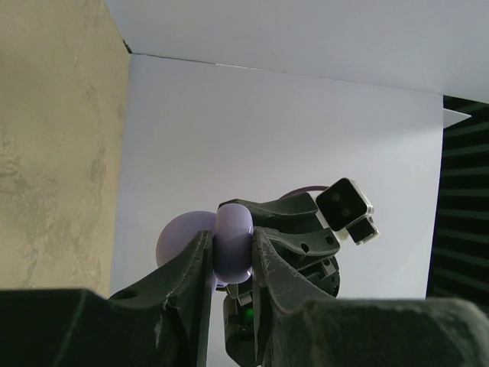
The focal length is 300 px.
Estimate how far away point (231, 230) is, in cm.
14.2
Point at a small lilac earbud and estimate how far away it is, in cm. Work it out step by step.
Location: (233, 221)
Edge pixels: (231, 283), (234, 203)
Size in pixels = √((234 − 231)² + (283 − 203)²) = 80 px
True size ≈ 3.9 cm
Depth = focal length × true size / size in pixels = 300 × 3.9 / 80 = 14.6 cm
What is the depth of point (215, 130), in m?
0.785
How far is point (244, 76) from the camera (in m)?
0.810
